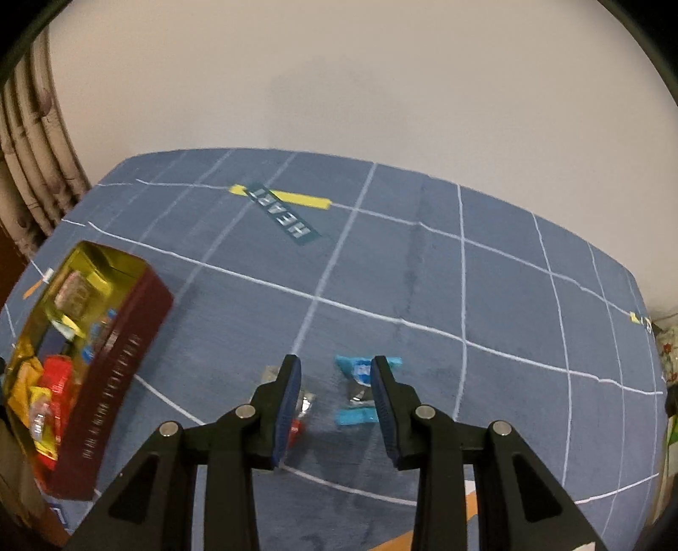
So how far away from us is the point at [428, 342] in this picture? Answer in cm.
Somewhere near 18.6 cm.

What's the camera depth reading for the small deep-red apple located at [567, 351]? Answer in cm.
The camera can't see the small deep-red apple from here.

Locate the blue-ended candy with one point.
[358, 390]

